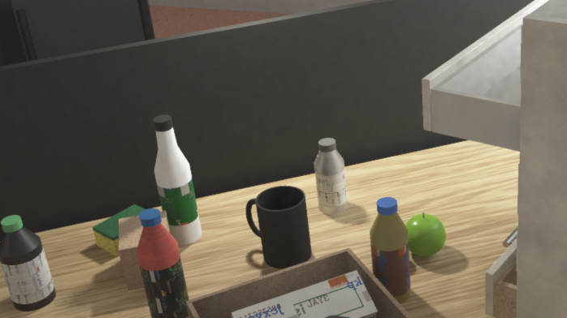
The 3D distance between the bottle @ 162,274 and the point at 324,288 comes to 0.24 m.
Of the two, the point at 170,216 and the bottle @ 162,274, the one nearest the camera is the bottle @ 162,274.
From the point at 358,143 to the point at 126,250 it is 0.55 m.
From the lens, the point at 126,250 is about 1.37 m away.
